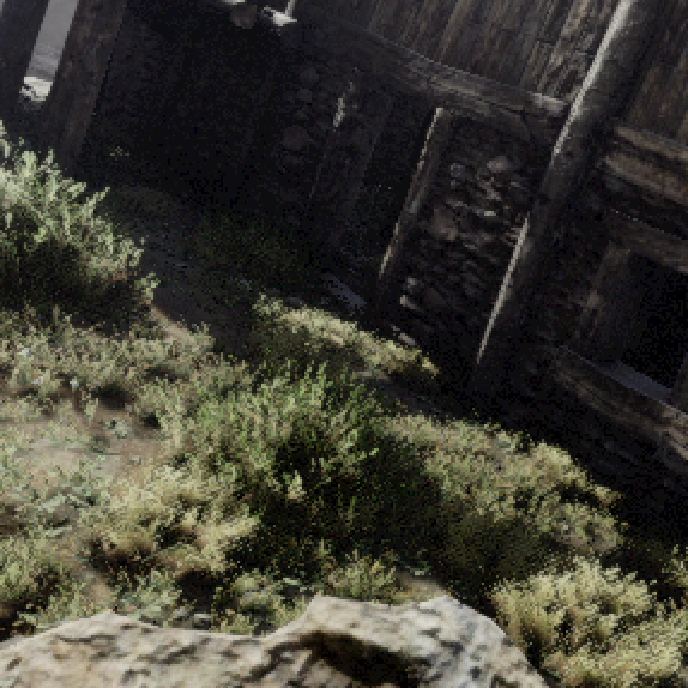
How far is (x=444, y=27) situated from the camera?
7.49 metres

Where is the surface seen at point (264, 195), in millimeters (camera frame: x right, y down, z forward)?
(-871, -1807, 9642)

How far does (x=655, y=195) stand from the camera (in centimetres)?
550

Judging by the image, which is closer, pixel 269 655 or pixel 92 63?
pixel 269 655

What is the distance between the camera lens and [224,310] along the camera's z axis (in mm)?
7016

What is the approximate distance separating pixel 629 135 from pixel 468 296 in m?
2.03

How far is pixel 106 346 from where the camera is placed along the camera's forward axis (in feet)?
17.9

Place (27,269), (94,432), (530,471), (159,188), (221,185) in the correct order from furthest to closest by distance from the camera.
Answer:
(221,185), (159,188), (27,269), (530,471), (94,432)

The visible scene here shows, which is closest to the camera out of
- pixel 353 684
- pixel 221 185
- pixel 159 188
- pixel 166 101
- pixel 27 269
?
pixel 353 684

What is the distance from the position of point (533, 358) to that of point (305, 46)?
521 cm

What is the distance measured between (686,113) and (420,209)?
2.81 m

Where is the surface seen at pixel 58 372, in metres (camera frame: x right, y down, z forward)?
(-1.67, 0.17, 5.12)

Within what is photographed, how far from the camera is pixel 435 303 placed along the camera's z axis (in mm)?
7146

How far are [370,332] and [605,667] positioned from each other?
14.8ft

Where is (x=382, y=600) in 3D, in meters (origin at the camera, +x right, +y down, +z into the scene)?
(0.22, 1.26, 3.82)

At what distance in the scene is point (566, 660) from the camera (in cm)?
356

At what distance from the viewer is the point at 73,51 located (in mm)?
8535

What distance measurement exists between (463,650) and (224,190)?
31.3ft

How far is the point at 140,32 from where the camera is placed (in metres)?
12.7

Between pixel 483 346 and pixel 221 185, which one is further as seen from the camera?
pixel 221 185

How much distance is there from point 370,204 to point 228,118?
400 centimetres

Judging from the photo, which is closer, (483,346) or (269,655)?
(269,655)

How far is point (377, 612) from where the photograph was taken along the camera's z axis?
1413 mm
